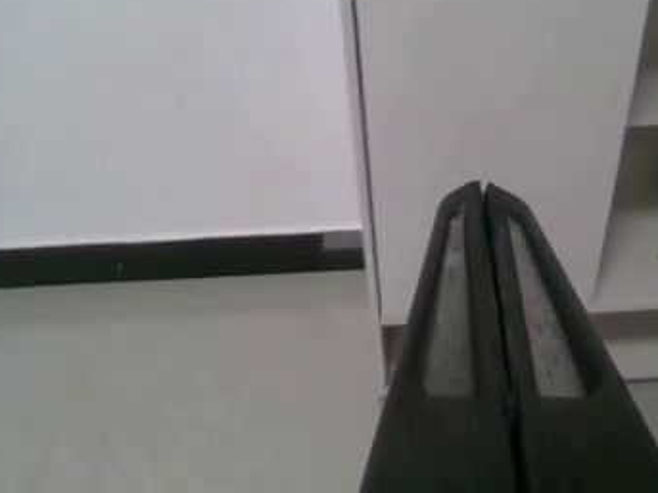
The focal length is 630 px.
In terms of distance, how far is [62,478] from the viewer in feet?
2.277

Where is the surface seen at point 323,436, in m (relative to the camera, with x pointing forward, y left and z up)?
(0.689, 0.005, -0.206)

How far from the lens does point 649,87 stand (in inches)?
23.21

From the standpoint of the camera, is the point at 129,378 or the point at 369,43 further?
the point at 129,378

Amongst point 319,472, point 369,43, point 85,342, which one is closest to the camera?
point 369,43

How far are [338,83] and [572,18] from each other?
0.330 m

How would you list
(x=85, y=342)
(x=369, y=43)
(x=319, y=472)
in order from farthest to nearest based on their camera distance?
(x=85, y=342)
(x=319, y=472)
(x=369, y=43)

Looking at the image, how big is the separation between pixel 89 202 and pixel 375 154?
18.24 inches

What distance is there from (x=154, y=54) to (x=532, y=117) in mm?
437

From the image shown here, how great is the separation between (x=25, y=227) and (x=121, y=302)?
15.0 cm

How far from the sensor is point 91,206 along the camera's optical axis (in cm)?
83.5

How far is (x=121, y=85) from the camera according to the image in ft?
2.433

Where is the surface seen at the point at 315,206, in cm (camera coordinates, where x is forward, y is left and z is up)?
(81.8, 1.6, 5.2)

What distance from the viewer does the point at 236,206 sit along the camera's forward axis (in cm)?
82.4

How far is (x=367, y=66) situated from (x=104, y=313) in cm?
54.5

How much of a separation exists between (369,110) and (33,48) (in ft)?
1.427

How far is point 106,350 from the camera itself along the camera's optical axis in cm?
81.0

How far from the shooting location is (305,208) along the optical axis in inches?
32.30

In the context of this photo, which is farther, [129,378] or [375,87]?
[129,378]

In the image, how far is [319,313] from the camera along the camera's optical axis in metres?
0.812

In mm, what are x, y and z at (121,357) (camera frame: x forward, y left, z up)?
(800, 245, -133)

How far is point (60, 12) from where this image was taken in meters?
0.701

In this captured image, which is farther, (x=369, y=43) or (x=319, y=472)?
(x=319, y=472)
